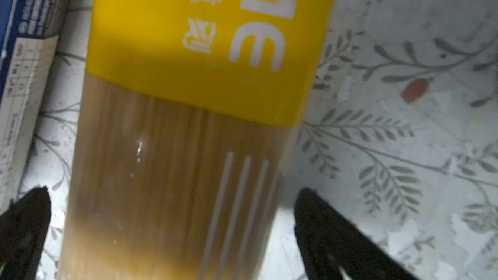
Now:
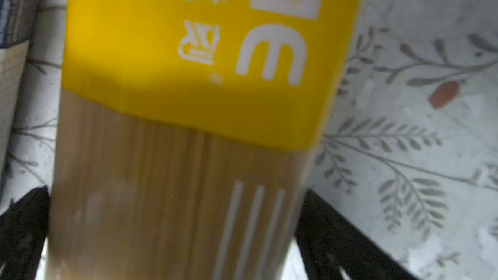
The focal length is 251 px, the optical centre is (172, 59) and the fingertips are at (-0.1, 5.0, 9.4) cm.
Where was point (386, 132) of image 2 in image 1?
[364, 123]
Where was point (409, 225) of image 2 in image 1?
[387, 209]
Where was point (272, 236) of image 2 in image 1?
[258, 201]
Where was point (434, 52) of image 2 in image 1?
[404, 53]
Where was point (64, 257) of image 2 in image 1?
[83, 219]
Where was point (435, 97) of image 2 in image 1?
[406, 93]
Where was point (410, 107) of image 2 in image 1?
[385, 101]
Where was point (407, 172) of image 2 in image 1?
[385, 160]
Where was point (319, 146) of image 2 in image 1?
[303, 131]
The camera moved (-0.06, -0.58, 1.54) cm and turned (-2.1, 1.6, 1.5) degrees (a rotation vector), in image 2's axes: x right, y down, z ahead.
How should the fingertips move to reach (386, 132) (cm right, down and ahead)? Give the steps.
Same point in image 1: (364, 123)
Lens distortion: small
Without the rotation = (364, 123) rotated by (2.1, -1.6, -1.5) degrees = (353, 107)
Disparity in x = 353 - 386 = -33 px
Pixels from centre = 353 - 172 = 181 px
Depth = (focal length · move right - pixels from centre · move ahead) / disparity = (251 · (-0.06) - 181 · 1.54) / (-33) = (-15.06 - 278.74) / (-33) = -293.8 / (-33) = 8.9 cm
Right of the camera ≈ 7.7 cm
Down from the camera ≈ 2.4 cm
Offset = (right, down, depth) - fingertips = (7.7, 2.4, 8.9) - (-0.1, 5.0, 9.4) = (7.8, -2.6, -0.5) cm
Between the fingers? no
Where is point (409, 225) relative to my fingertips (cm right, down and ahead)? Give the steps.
Same point in image 1: (387, 209)
Lens distortion: small
Without the rotation = (387, 209) rotated by (2.1, -1.6, -1.5) degrees = (375, 188)
Disparity in y = 188 - 225 = -37 px
Pixels from centre = 188 - 59 = 129 px
Depth = (focal length · move down - pixels from centre · move ahead) / disparity = (251 · (-0.58) - 129 · 1.54) / (-37) = (-145.58 - 198.66) / (-37) = -344.24 / (-37) = 9.3 cm
Right of the camera ≈ 8.9 cm
Down from the camera ≈ 5.8 cm
Offset = (right, down, depth) - fingertips = (8.9, 5.8, 9.3) - (-0.1, 5.0, 9.4) = (9.0, 0.8, -0.1) cm
Between the fingers? no
